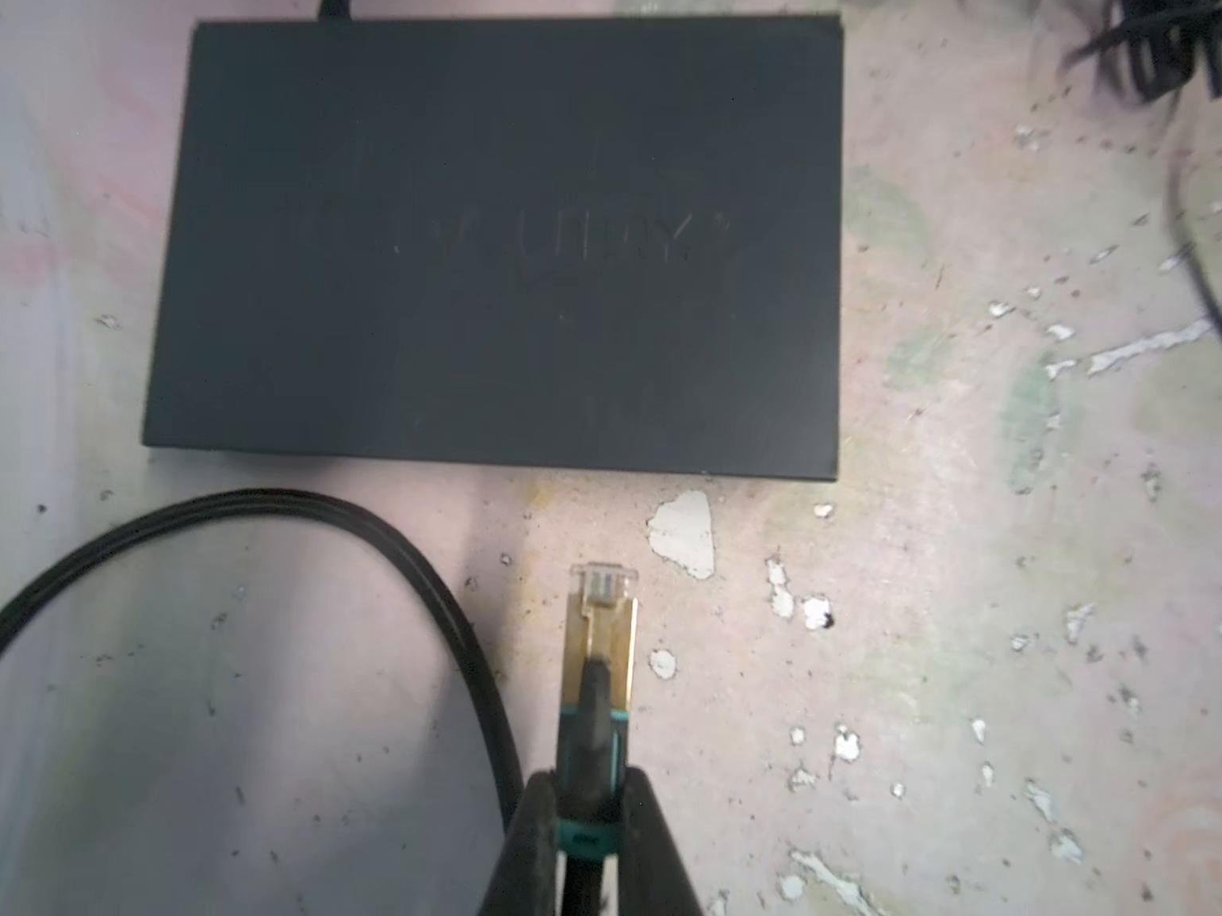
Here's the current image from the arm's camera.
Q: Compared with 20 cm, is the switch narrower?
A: Yes.
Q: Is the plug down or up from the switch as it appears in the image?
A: down
